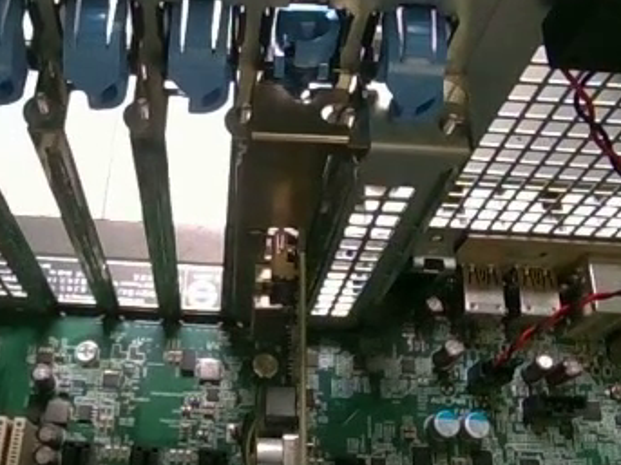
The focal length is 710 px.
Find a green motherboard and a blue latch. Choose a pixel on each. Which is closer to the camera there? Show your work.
Green motherboard: pixel (379, 388), depth ≈ 23.0 cm
Blue latch: pixel (96, 71), depth ≈ 13.4 cm
Depths: 13.4 < 23.0
Closer: blue latch
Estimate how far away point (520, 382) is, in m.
0.230
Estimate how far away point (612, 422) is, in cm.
22.5
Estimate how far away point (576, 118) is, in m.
0.162
